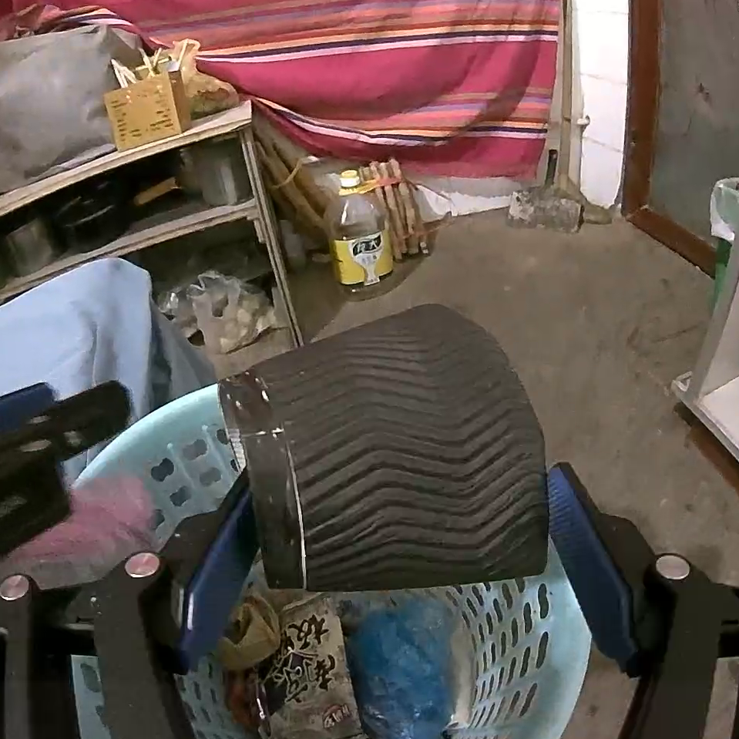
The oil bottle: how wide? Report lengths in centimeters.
It measures about 14.9 centimeters.

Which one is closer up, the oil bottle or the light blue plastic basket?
That's the light blue plastic basket.

